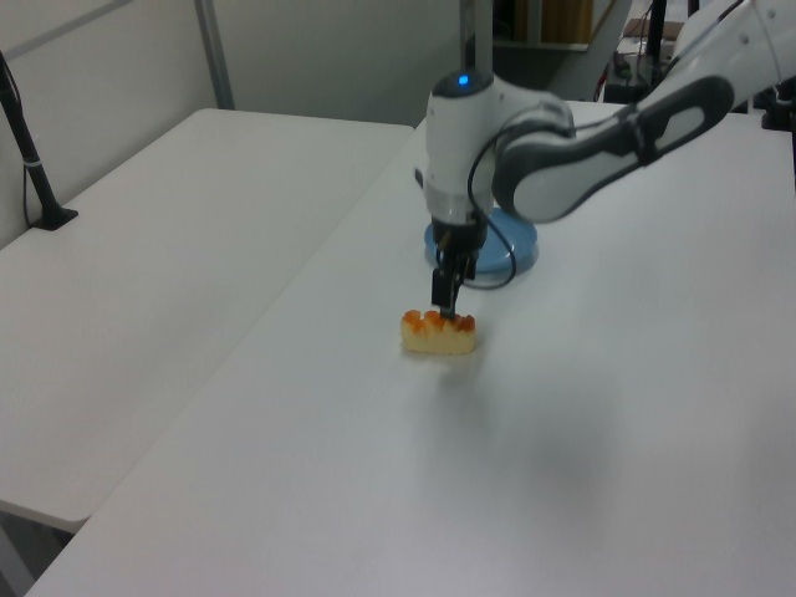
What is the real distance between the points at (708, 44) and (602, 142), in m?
0.140
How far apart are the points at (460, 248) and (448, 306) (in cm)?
8.1
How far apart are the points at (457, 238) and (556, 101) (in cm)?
20.8
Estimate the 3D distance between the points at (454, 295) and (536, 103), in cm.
28.3
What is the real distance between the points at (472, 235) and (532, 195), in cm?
17.5
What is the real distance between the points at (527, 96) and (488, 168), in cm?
9.7
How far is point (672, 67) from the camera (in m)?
0.776
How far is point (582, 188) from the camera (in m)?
0.806
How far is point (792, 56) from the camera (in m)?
0.756
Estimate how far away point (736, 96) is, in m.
0.772
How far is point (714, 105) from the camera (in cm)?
76.0
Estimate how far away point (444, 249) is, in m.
0.992
